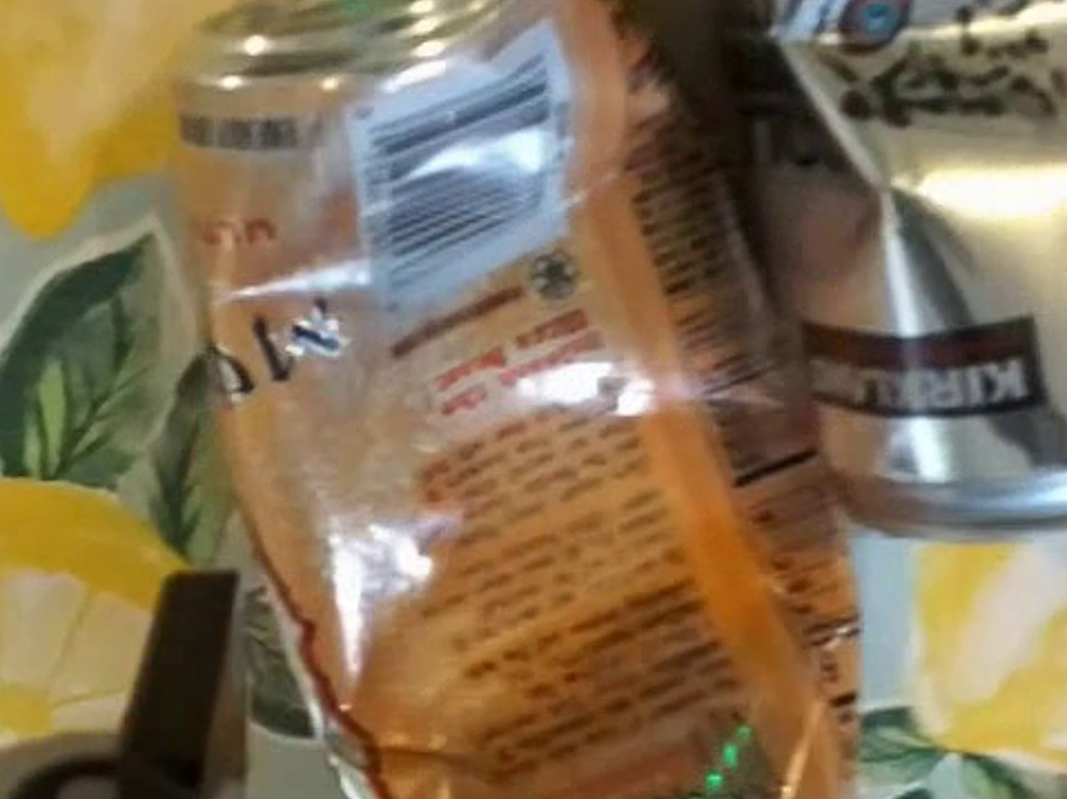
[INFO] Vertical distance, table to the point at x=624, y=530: 39mm
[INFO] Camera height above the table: 250mm
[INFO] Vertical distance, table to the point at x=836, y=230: 43mm
